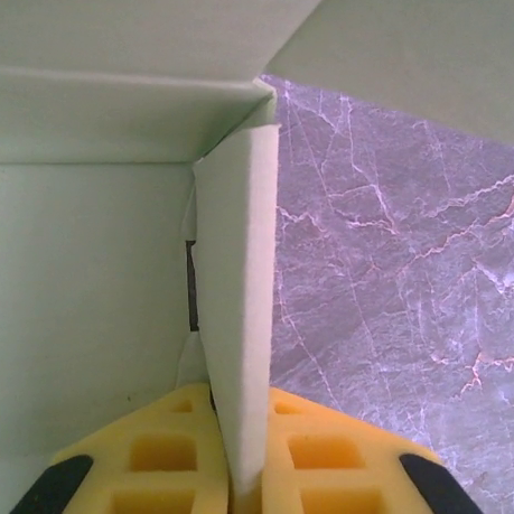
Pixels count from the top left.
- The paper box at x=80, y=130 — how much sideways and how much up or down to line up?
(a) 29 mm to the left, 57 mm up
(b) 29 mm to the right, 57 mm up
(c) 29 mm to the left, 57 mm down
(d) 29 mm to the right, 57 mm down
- (a) 29 mm to the left, 57 mm up
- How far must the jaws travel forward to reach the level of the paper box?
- 7 mm
